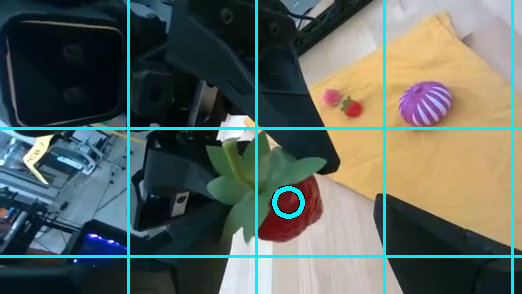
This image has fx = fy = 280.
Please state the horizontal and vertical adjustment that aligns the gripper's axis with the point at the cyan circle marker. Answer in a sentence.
Relative to where the gripper currently aims, the point at the cyan circle marker lies 0.8 cm left and 1.2 cm up.

